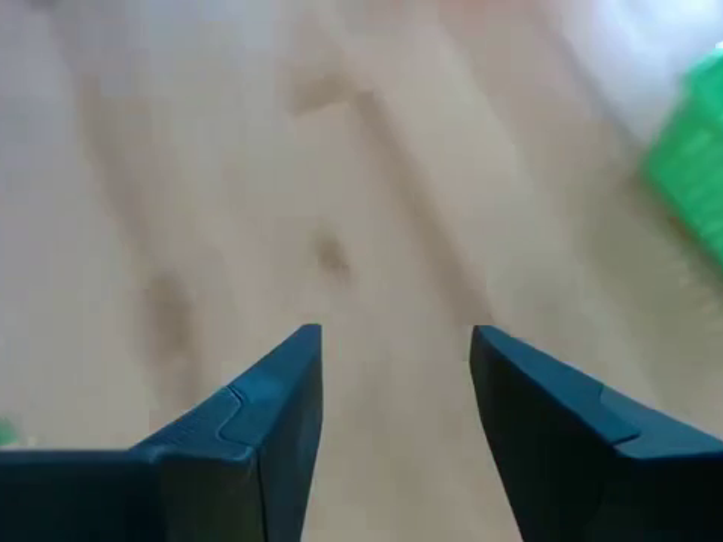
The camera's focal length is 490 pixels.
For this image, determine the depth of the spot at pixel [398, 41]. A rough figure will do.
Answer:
Looks like 23 centimetres.
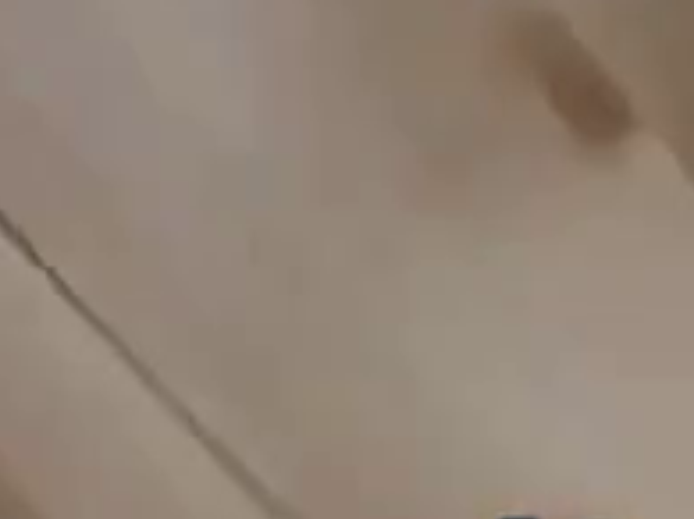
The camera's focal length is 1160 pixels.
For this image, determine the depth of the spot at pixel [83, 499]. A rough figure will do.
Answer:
Looks like 21 centimetres.
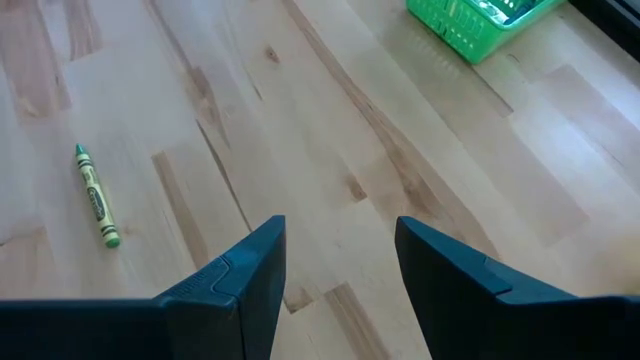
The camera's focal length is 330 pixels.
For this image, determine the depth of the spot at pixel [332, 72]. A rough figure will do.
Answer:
Looks like 28 centimetres.
